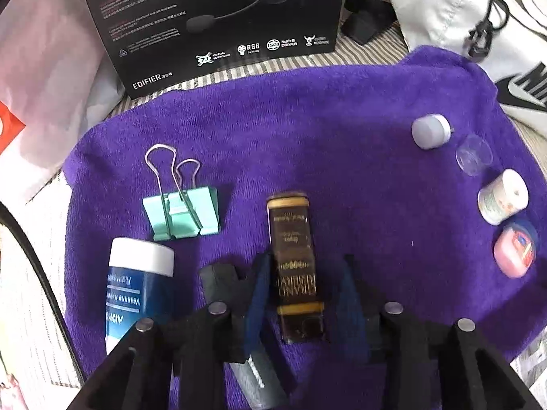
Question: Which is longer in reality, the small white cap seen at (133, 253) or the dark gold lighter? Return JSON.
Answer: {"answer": "dark gold lighter"}

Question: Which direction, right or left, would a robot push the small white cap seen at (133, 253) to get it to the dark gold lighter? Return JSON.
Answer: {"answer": "right"}

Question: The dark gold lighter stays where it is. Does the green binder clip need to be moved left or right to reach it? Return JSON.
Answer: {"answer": "right"}

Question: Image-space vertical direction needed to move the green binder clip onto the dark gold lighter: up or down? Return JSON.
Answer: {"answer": "down"}

